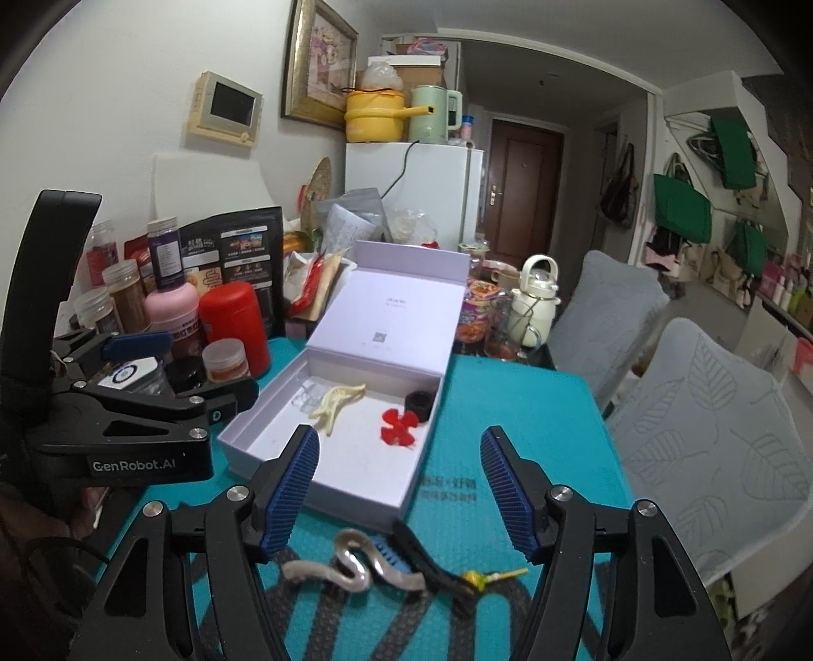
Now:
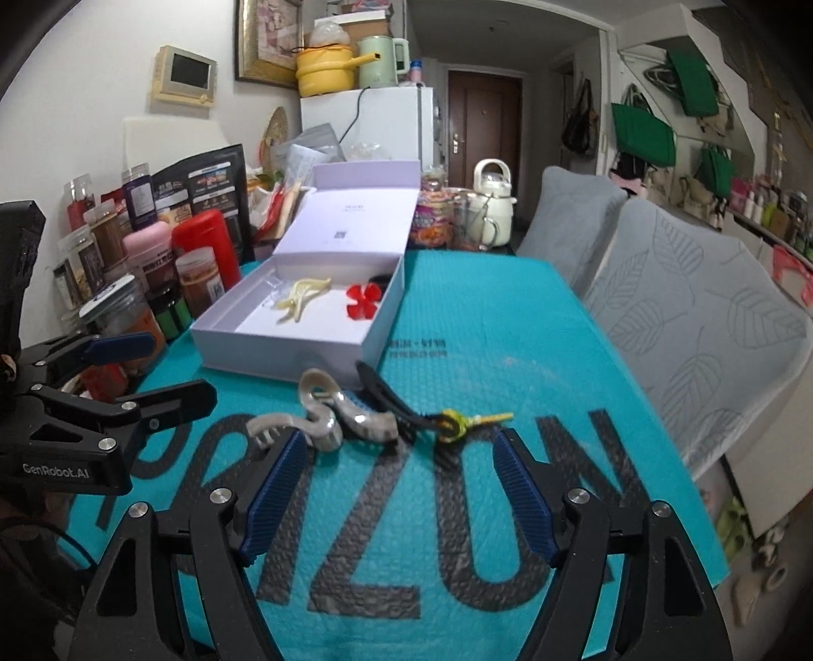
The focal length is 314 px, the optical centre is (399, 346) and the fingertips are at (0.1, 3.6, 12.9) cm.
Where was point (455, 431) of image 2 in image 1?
[475, 593]
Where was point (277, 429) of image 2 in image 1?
[313, 577]
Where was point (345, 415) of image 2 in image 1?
[377, 569]
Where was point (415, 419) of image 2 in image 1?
[441, 577]
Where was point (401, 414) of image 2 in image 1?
[429, 571]
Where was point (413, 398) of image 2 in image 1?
[441, 550]
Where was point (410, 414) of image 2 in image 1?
[437, 571]
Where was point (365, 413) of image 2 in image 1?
[397, 573]
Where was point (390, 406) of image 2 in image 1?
[418, 561]
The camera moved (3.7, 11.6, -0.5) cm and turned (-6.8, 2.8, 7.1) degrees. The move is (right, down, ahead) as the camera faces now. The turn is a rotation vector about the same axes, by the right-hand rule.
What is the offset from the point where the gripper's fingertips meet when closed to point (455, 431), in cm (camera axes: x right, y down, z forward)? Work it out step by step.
Same point in image 1: (475, 593)
Lens distortion: too large to triangulate
Estimated depth ≈ 24.9 cm
Right of the camera ≈ 4.6 cm
Down from the camera ≈ 7.0 cm
Offset = (right, down, depth) − fingertips = (4.6, 7.0, 24.9) − (0.1, 3.6, 12.9) = (4.5, 3.4, 12.0) cm
Between the fingers? no
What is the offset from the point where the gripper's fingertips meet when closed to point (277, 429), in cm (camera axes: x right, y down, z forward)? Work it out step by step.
Same point in image 1: (313, 577)
Lens distortion: too large to triangulate
Estimated depth ≈ 24.0 cm
Right of the camera ≈ -10.2 cm
Down from the camera ≈ 6.8 cm
Offset = (right, down, depth) − fingertips = (-10.2, 6.8, 24.0) − (0.1, 3.6, 12.9) = (-10.3, 3.2, 11.1) cm
Between the fingers? no
